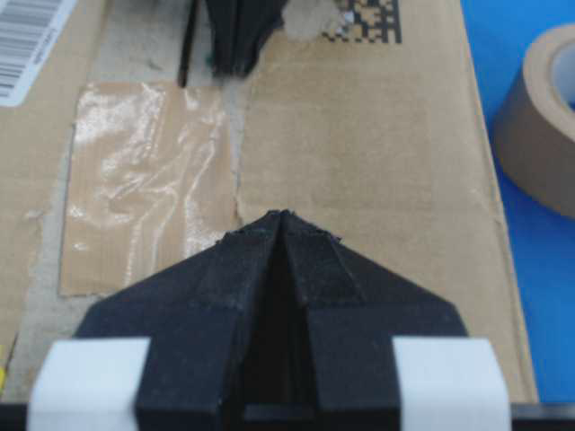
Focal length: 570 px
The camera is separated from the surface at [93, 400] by 62 mm.
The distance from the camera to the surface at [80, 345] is 69 mm.
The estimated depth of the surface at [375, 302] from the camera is 77 mm.
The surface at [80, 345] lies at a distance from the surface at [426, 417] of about 41 mm.
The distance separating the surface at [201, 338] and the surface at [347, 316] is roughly 19 mm.
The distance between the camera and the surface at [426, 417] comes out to 62 mm.
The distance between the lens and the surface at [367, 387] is 63 mm.
